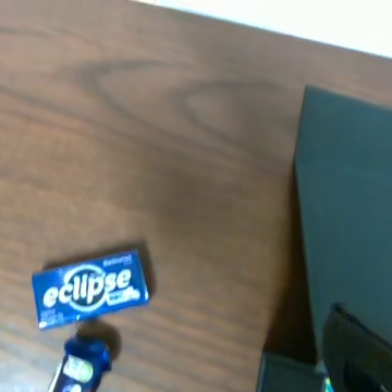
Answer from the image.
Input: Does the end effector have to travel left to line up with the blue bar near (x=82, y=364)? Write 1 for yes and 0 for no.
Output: 1
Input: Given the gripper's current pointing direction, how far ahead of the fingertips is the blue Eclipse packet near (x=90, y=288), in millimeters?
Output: Approx. 121 mm.
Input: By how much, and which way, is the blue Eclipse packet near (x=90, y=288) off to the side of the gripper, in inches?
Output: Around 1.8 in to the left.
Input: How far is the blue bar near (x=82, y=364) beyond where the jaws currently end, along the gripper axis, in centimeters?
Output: Close to 8.6 cm.
